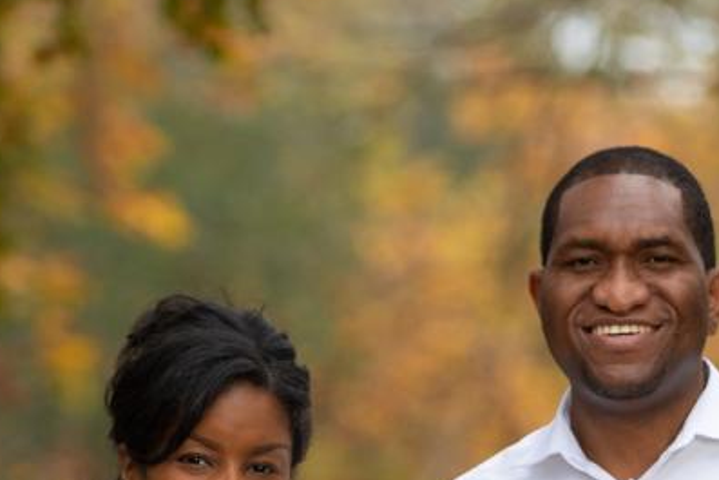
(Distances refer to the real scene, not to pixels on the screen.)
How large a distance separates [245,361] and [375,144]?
805 inches

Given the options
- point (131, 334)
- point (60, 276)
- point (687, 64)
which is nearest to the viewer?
point (131, 334)

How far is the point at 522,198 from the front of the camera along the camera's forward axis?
2738 cm

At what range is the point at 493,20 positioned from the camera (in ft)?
70.0

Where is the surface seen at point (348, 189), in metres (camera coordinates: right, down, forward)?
(-0.10, -0.45, 40.48)

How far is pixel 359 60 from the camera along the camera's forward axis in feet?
97.2

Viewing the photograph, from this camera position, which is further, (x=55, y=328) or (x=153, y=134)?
(x=153, y=134)

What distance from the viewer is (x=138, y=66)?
2237 cm

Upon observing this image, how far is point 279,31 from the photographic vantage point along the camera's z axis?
32391mm

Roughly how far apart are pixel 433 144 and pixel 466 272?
15.4 meters

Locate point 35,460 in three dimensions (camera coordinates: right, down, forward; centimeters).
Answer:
(-251, 171, 3559)

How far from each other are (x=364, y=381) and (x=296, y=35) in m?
4.79

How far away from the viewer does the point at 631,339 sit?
7069 mm

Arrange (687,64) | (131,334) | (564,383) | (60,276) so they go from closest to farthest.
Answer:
(131,334) → (60,276) → (687,64) → (564,383)

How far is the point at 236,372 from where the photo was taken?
6.72 m

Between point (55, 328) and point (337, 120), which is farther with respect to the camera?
point (337, 120)

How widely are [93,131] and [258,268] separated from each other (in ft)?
49.4

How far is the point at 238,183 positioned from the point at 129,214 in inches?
681

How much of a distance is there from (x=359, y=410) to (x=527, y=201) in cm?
1227

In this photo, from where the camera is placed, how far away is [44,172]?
58.9 ft

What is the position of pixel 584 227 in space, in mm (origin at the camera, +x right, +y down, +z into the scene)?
(349, -20, 7133)

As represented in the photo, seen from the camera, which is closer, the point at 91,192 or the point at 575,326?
the point at 575,326

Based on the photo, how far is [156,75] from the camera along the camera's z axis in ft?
77.4
